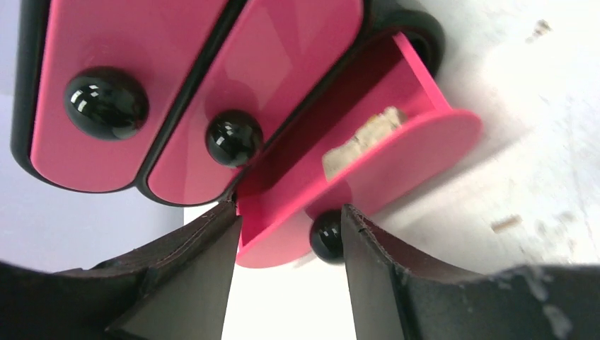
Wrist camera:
- Which way is the black knob near (107, 105), left or right of the gripper jaws? Return JSON.
- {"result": "left"}
- Along the gripper's axis, how far is the black knob near (107, 105) ahead of the jaws? (Unit: millimeters) No need to be exact. Return JSON.
- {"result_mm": 15}
